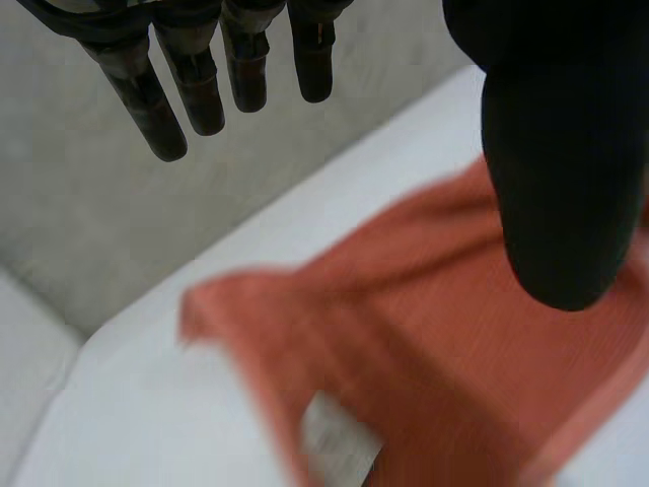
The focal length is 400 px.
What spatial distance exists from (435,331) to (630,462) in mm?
117

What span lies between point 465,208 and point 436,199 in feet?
0.09

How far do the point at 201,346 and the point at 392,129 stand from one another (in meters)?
0.48

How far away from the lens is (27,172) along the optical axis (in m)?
0.58

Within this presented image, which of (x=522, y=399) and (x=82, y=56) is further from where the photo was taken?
(x=82, y=56)

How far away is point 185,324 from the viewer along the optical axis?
38.4 centimetres

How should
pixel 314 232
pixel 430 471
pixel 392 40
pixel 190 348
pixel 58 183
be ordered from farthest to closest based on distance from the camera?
pixel 392 40 → pixel 58 183 → pixel 314 232 → pixel 190 348 → pixel 430 471

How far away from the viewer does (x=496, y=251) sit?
0.28m

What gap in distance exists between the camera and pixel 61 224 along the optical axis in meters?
0.62

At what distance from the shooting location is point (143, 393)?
39.3 centimetres

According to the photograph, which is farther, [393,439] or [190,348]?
[190,348]

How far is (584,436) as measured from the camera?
0.17 metres

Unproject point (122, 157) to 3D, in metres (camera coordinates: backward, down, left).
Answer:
(-0.621, -0.140, 0.319)

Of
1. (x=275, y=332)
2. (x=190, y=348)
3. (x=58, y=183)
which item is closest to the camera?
(x=275, y=332)

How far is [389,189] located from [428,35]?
1.398ft

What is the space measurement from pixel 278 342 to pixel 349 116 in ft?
1.70

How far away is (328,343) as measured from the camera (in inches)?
11.77

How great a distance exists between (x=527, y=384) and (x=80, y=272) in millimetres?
672

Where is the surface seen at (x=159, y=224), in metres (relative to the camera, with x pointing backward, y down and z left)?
(-0.667, -0.037, 0.278)

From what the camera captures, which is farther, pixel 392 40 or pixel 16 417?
pixel 392 40

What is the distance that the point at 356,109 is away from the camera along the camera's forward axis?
2.377ft

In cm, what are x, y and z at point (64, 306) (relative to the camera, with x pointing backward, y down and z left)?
(-65.2, 9.9, 43.1)

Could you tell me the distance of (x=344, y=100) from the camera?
71.3cm
